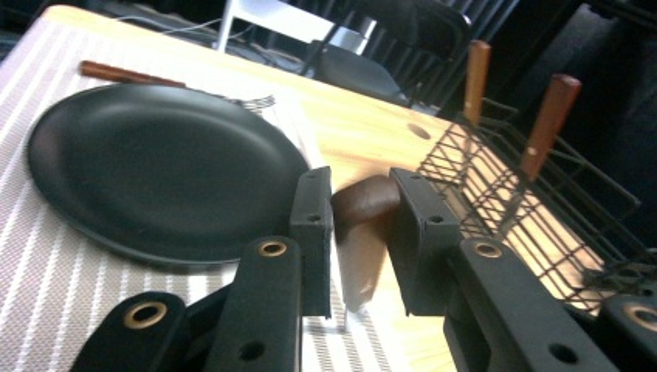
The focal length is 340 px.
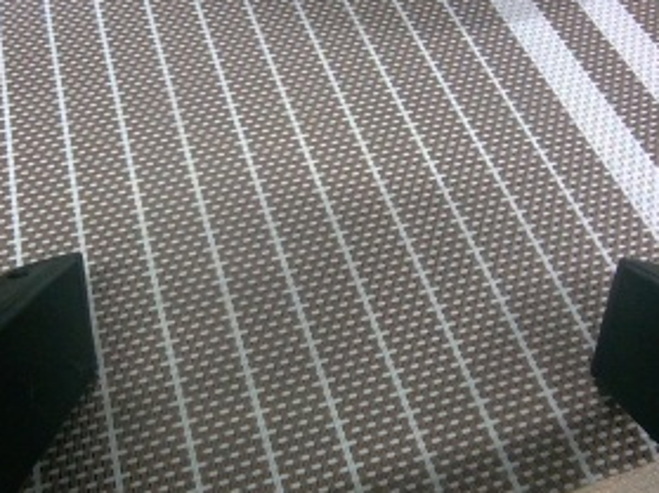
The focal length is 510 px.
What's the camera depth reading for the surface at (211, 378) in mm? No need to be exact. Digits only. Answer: 93
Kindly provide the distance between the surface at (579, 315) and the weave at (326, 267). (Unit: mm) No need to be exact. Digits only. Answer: 51
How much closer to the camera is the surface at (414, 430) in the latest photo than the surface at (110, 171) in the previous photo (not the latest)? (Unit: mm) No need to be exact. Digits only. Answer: 162
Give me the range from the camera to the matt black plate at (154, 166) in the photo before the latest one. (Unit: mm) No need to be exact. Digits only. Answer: 277
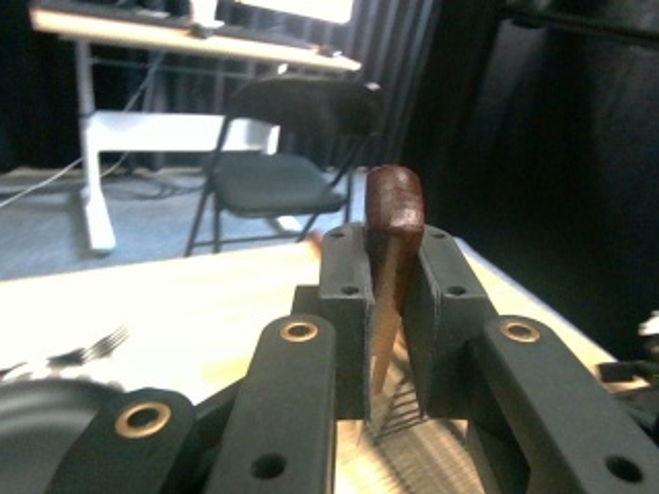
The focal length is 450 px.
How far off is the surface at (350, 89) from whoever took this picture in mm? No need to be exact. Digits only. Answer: 1136
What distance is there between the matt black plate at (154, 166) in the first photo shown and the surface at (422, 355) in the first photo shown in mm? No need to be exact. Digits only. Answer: 263
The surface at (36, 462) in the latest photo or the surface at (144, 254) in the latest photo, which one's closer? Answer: surface at (36, 462) in the latest photo
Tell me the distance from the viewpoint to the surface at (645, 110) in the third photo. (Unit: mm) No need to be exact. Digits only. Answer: 1238
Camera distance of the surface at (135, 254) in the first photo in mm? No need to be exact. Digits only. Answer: 198
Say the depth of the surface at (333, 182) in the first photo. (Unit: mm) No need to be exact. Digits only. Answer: 383
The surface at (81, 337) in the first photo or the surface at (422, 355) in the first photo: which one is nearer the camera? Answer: surface at (81, 337) in the first photo
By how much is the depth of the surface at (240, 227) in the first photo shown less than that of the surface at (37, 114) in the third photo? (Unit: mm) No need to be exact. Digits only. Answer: 1761
